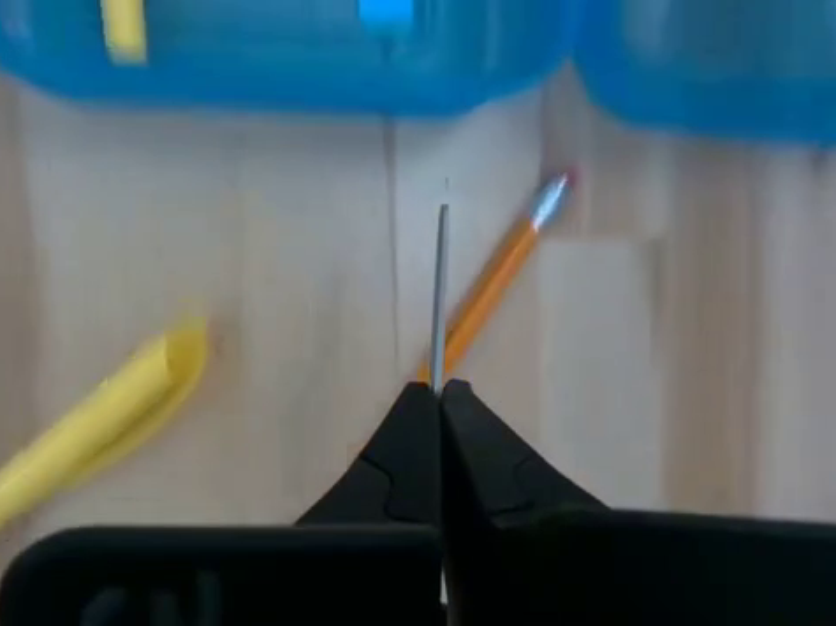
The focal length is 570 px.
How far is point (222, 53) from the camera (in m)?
0.14
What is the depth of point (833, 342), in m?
0.19
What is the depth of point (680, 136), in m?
0.18
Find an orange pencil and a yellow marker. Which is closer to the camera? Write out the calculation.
Orange pencil: pixel (511, 257), depth ≈ 16.6 cm
Yellow marker: pixel (120, 415), depth ≈ 13.8 cm
Compare the depths: 13.8 < 16.6
Answer: yellow marker
